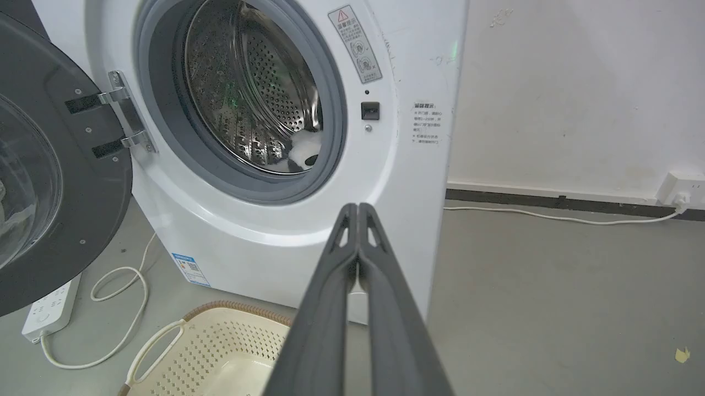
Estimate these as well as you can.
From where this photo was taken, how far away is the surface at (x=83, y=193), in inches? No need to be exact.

17

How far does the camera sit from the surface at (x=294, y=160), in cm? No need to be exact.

62

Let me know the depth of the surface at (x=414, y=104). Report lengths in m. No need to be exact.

0.31

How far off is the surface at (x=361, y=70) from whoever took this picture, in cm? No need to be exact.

32

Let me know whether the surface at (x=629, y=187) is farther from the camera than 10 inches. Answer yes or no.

Yes

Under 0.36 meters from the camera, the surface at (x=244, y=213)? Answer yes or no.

No

